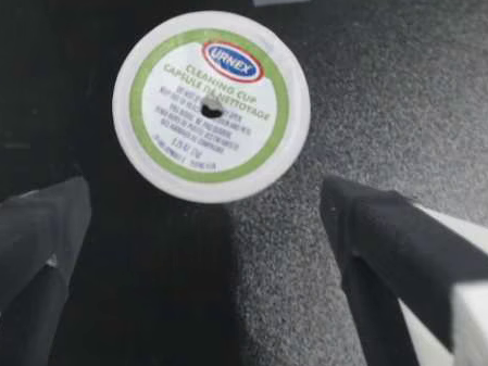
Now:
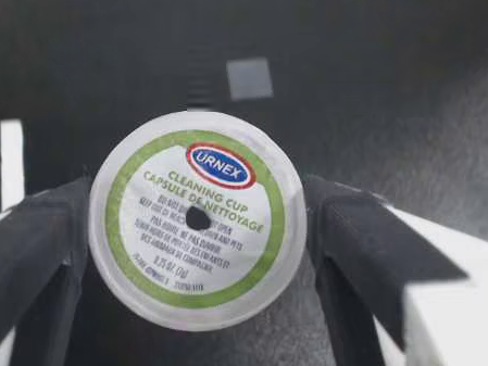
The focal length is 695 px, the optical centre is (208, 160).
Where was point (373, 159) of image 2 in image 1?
[448, 89]
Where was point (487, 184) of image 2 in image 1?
out of view
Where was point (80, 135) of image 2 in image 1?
[46, 59]
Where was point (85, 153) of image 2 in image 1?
[52, 85]
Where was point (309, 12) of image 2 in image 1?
out of view
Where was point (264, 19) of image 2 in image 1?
out of view
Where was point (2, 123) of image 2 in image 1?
out of view
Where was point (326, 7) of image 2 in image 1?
out of view
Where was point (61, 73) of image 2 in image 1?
out of view
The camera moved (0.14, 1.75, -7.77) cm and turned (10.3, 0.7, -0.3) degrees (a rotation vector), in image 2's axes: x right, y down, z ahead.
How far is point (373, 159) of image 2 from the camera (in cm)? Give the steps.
Same point in image 1: (448, 89)
Lens distortion: small
Corrected for the turn = (448, 89) rotated by (-10.3, -0.7, 0.3) degrees = (438, 216)
Shift in x = 438 − 373 = 65 px
Pixels from centre = 438 − 208 = 230 px
Depth = (focal length × move right − pixels from centre × move ahead) ÷ shift = (695 × 0.14 − 230 × (-7.77)) ÷ 65 = (97.3 − (-1787.1)) ÷ 65 = 1884.4 ÷ 65 = 29.0 cm
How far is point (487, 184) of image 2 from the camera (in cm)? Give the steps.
Same point in image 1: out of view, so can't triangulate
Depth ≈ 28.9 cm
